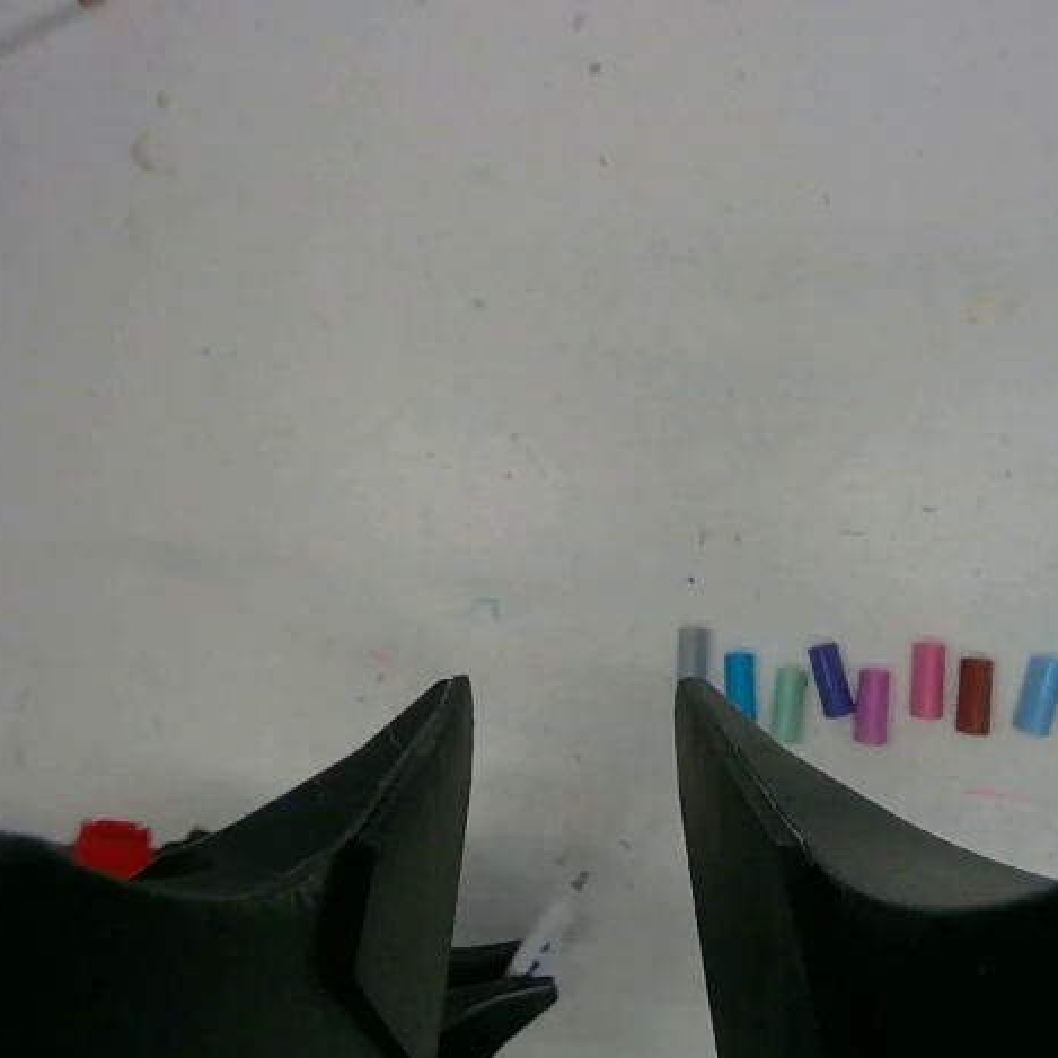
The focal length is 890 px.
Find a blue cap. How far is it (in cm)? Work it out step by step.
Pixel: (1041, 693)
Edges: (1029, 735), (1050, 654)
Size in the image = √((1050 − 1029)² + (735 − 654)²) = 84 px
Physical size ≈ 3.3 cm
Distance from the camera = focal length × physical size / size in the image = 890 × 3.3 / 84 = 35.0 cm
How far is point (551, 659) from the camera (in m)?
0.405
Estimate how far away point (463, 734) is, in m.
0.142
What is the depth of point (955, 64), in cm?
37.4
